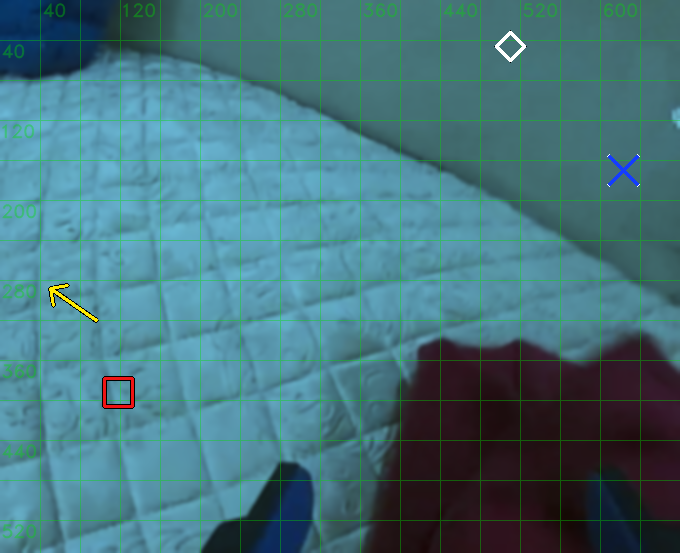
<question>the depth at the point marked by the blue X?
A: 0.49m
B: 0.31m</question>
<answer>B</answer>
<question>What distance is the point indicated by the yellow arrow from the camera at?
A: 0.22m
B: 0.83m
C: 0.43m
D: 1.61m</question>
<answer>A</answer>
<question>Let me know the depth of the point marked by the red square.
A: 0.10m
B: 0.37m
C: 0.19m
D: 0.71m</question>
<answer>C</answer>
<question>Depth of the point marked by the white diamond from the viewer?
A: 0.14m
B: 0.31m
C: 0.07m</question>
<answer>B</answer>
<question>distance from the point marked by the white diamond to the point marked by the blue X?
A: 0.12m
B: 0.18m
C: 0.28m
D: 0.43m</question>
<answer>A</answer>
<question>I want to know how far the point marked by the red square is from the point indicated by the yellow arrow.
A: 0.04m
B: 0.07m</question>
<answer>B</answer>
